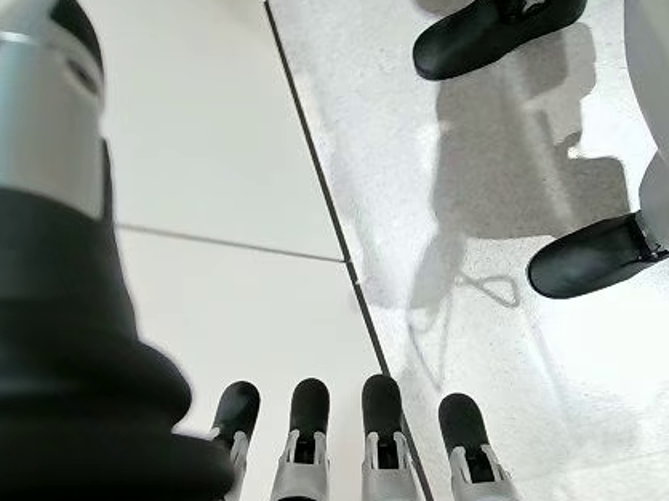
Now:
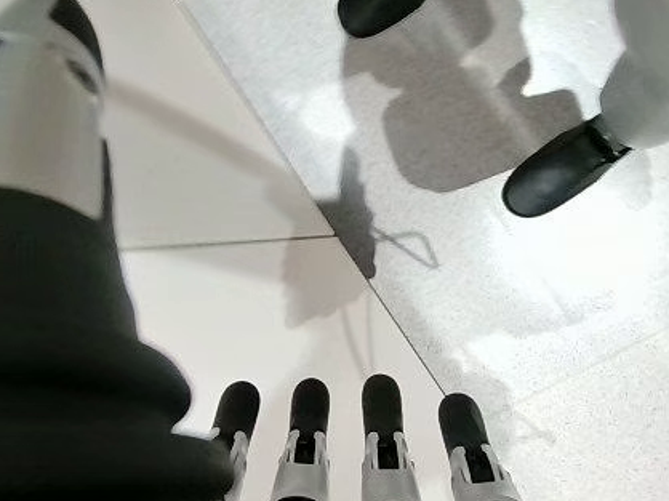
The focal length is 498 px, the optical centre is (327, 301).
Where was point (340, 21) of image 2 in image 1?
[413, 56]
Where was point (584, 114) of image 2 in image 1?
[630, 206]
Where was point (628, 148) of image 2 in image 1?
[666, 251]
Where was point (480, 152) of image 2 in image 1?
[516, 218]
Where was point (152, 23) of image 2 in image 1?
[221, 11]
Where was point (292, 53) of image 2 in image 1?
[357, 75]
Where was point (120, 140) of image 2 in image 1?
[131, 106]
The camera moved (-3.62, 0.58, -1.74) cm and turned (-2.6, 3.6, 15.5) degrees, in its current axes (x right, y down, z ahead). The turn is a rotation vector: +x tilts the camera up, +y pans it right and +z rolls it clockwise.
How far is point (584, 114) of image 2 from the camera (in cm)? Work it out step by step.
In image 1: (630, 206)
Lens distortion: too large to triangulate
Depth by eye ≈ 52.4 cm
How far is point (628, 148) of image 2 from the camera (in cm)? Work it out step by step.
In image 1: (666, 251)
Lens distortion: too large to triangulate
Depth by eye ≈ 50.3 cm
